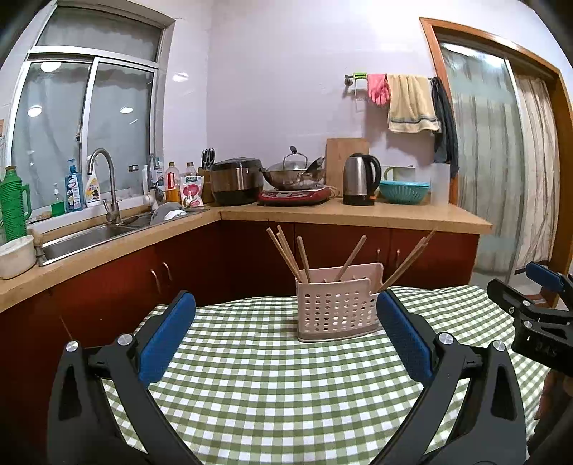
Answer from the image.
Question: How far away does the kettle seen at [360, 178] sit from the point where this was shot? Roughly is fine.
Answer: 90 cm

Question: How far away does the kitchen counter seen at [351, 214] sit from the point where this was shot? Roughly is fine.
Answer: 75 cm

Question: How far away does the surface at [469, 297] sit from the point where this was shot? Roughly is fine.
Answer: 47 cm

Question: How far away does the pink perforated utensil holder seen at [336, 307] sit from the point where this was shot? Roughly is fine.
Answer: 40 cm

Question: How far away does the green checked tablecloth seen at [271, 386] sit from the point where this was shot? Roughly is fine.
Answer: 31 cm

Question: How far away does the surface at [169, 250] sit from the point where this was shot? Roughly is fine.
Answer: 71 cm

